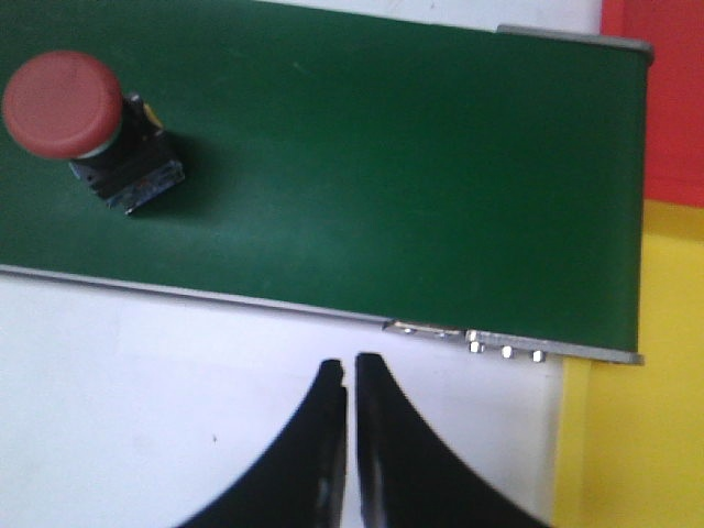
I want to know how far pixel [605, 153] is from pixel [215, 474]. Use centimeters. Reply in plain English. The distance is about 25.7 centimetres.
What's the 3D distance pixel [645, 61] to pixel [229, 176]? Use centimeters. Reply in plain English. roughly 20.9 centimetres
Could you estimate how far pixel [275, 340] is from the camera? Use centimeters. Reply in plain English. Around 30.6 centimetres.
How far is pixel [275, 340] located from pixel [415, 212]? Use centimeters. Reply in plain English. ~11.4 centimetres
